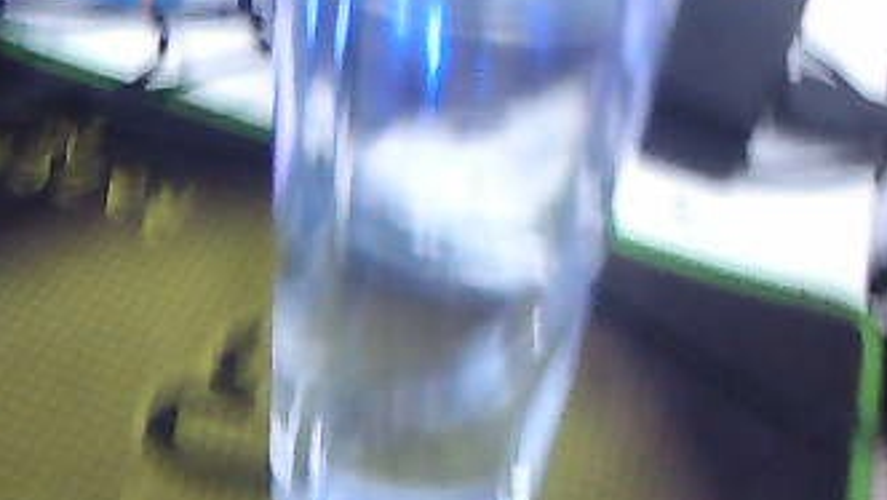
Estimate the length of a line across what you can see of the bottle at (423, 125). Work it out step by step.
True span ≈ 5.1 cm
Endpoints: (276, 93), (612, 168)
Span in pixels = √((612 - 276)² + (168 - 93)²) = 344 px
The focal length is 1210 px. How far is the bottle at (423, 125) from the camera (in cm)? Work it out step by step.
Depth = focal length × true span / span in pixels = 1210 × 5.1 / 344 = 17.9 cm
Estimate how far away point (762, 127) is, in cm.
35.3
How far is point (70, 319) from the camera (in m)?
0.296
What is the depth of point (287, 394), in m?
0.222
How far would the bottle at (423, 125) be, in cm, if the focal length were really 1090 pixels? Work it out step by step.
Depth = focal length × true span / span in pixels = 1090 × 5.1 / 344 = 16.2 cm
